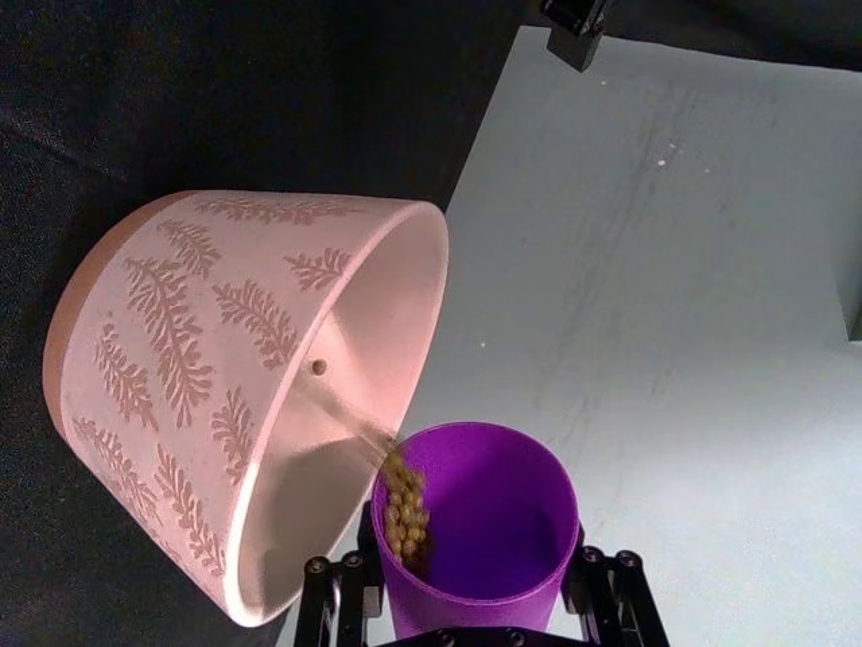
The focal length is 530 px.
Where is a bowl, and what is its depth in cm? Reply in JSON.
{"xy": [177, 339], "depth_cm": 11.9}
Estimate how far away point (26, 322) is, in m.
0.13
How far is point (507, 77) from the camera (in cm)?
77.2
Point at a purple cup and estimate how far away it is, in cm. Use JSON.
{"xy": [492, 533], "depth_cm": 16.7}
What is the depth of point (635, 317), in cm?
71.1
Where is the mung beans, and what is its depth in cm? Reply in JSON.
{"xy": [402, 503], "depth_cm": 15.6}
